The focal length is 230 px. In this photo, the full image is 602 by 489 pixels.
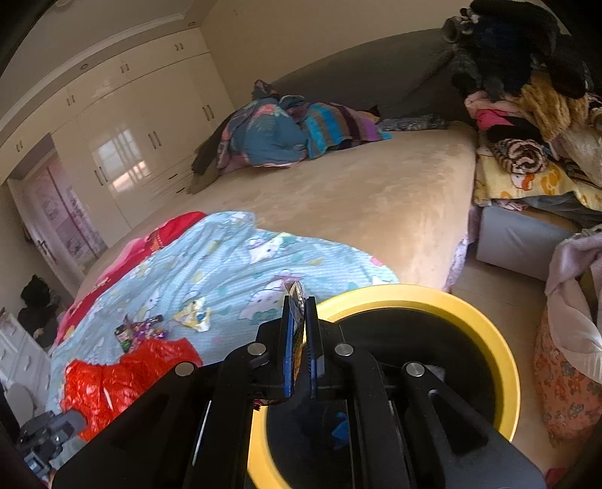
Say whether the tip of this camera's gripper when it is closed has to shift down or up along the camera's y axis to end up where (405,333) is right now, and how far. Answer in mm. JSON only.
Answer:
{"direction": "down", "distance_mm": 65}

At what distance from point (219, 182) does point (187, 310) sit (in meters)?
1.29

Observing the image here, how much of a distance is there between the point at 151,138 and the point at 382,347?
3.06 m

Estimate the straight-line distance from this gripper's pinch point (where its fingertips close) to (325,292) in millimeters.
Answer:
211

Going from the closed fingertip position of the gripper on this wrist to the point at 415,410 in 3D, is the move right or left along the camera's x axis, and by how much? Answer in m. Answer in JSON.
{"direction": "right", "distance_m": 0.034}

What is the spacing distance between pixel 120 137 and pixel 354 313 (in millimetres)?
3068

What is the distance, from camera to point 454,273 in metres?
0.63

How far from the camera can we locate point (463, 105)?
0.83 meters

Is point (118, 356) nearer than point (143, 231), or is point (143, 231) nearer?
point (118, 356)

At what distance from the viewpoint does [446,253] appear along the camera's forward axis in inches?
20.42

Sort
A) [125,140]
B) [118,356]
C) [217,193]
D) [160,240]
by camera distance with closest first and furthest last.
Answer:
[118,356]
[160,240]
[217,193]
[125,140]

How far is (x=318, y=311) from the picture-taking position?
0.24 metres

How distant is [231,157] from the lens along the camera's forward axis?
1550 mm

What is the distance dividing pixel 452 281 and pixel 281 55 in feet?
7.71

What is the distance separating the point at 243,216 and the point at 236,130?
836 millimetres

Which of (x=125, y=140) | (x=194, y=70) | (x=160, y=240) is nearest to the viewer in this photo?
(x=160, y=240)

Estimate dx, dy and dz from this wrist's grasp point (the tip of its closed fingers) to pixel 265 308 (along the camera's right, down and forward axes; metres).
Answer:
(-0.053, 0.057, 0.210)

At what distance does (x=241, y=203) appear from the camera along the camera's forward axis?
895 millimetres

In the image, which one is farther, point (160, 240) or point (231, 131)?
point (231, 131)

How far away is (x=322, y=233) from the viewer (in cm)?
49.0

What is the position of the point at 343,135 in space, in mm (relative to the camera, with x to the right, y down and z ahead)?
(204, -519, 974)

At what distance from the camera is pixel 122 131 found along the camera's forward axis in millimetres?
1888

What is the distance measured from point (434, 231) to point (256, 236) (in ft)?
1.32

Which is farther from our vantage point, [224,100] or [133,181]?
[224,100]

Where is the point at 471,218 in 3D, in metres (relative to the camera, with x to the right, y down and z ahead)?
(0.618, -0.102, 0.660)

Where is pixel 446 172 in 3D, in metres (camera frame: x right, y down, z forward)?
(0.418, -0.211, 0.539)

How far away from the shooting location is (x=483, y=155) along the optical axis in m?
0.58
